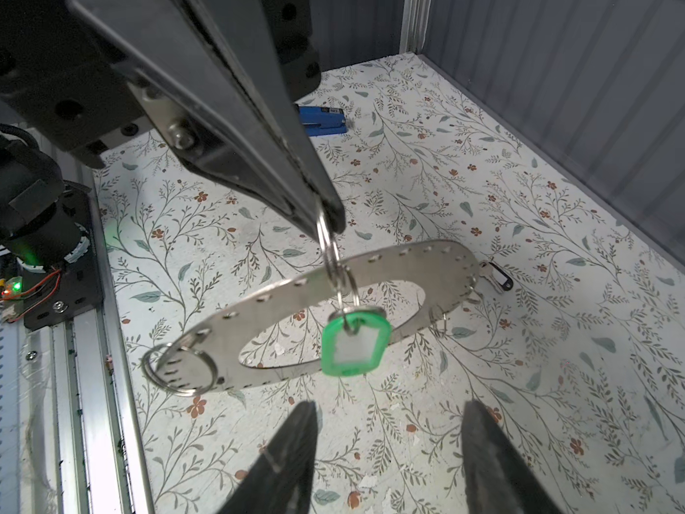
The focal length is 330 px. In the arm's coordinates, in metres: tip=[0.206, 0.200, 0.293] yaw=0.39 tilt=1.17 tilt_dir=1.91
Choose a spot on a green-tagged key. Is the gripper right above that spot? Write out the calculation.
Green-tagged key: pixel (355, 346)
Where the gripper would land: (353, 496)
Gap right in the image ≈ -0.010 m
Gap up in the image ≈ 0.021 m
Image right, in the arm's axes = (cos(yaw), sin(yaw)) = (cos(0.39), sin(0.39)) = (0.925, 0.380)
Image up, in the arm's axes = (-sin(yaw), cos(yaw)) = (-0.380, 0.925)
Move = gap right · image right + gap up · image up = -0.010 · (0.925, 0.380) + 0.021 · (-0.380, 0.925) = (-0.017, 0.016) m
Target = tip + move = (0.206, 0.200) + (-0.017, 0.016) = (0.189, 0.216) m
Distance to move = √((-0.017)² + 0.016²) = 0.023 m
Lined up (within 0.02 m)? 0.023 ≥ 0.02, so no
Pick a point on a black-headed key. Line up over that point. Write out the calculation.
Black-headed key: pixel (498, 278)
Where the gripper would land: (353, 496)
Gap right in the image ≈ 0.190 m
Gap up in the image ≈ 0.231 m
Image right, in the arm's axes = (cos(yaw), sin(yaw)) = (cos(0.39), sin(0.39)) = (0.925, 0.380)
Image up, in the arm's axes = (-sin(yaw), cos(yaw)) = (-0.380, 0.925)
Move = gap right · image right + gap up · image up = 0.190 · (0.925, 0.380) + 0.231 · (-0.380, 0.925) = (0.088, 0.286) m
Target = tip + move = (0.206, 0.200) + (0.088, 0.286) = (0.294, 0.486) m
Distance to move = √(0.088² + 0.286²) = 0.299 m
Already lined up (within 0.02 m)? 0.299 ≥ 0.02, so no
